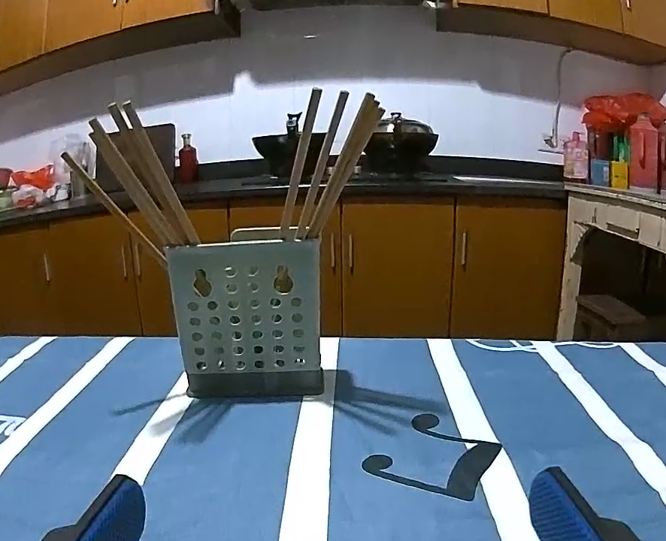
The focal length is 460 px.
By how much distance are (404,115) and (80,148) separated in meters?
1.57

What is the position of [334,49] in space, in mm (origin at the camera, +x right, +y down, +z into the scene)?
(3, -1022, 1961)

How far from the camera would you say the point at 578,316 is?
136.8 centimetres

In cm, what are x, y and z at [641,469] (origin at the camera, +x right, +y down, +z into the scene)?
(23.8, 14.3, 27.2)

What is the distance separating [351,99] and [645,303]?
1465 millimetres

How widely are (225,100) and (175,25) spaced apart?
1.469 feet

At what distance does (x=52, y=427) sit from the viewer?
347 millimetres

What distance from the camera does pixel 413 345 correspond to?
0.53m

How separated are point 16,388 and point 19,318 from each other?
161.4 cm

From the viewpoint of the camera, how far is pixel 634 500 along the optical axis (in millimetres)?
241

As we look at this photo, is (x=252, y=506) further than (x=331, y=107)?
No

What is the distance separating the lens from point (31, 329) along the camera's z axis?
1.69 m

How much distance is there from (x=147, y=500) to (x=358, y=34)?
2099 mm

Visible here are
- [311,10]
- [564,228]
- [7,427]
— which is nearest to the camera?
[7,427]

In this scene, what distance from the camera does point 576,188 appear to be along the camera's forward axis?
4.451ft

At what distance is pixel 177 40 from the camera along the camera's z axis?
1.89 meters

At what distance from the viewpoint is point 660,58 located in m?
1.67

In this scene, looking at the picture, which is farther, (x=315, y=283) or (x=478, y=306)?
(x=478, y=306)

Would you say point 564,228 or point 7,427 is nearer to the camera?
point 7,427

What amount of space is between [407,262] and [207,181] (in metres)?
1.01

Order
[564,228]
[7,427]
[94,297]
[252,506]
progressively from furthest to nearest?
[94,297] > [564,228] > [7,427] > [252,506]

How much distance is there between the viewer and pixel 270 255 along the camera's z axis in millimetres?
381

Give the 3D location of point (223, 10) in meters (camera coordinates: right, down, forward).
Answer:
(-0.449, -1.103, 1.689)
